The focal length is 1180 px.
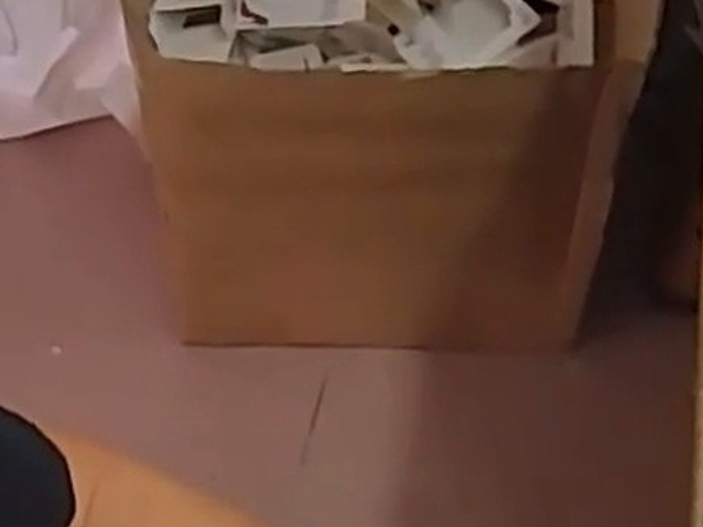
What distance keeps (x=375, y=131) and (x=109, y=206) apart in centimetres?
50.9

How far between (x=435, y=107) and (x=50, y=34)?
25.02 inches

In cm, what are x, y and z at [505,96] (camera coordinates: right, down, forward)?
(14.3, -15.7, 112.4)

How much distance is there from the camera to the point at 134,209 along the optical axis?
5.022 feet

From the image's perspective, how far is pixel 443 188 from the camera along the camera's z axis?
122.0 cm

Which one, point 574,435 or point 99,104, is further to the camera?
point 99,104

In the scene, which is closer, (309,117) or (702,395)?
(702,395)

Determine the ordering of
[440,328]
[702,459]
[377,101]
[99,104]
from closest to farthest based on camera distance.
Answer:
[702,459] < [377,101] < [440,328] < [99,104]

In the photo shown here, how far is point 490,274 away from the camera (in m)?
1.315

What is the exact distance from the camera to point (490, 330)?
4.582 feet

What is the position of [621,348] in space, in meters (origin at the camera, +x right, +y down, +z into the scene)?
(0.314, 0.099, 1.401)

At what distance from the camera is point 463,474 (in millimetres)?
1439

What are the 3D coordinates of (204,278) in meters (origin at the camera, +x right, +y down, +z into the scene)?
(-0.172, 0.018, 1.373)

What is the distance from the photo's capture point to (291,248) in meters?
1.314

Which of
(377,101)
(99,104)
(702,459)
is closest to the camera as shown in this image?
(702,459)

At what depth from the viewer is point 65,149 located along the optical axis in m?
1.585

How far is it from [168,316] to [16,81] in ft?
1.307

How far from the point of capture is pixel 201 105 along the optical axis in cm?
117.0

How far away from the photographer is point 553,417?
1416mm

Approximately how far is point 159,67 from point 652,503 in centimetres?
73.1

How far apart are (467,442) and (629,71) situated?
53.0 cm

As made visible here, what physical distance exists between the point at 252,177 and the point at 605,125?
357mm

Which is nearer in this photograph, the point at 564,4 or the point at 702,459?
the point at 702,459
